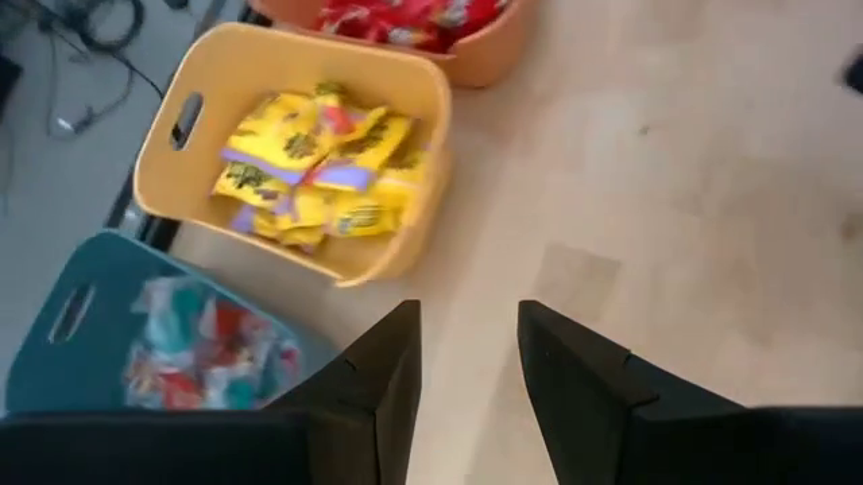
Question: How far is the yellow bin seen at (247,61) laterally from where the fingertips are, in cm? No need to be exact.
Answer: 15 cm to the left

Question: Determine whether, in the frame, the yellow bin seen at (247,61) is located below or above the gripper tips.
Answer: above

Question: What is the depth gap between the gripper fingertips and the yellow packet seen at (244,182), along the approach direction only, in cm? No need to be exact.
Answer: 23 cm

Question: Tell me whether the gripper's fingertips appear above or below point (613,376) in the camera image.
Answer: above

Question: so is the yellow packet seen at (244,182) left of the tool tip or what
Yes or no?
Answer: yes

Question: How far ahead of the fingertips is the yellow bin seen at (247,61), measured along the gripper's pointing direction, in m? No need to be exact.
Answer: 0.25 m

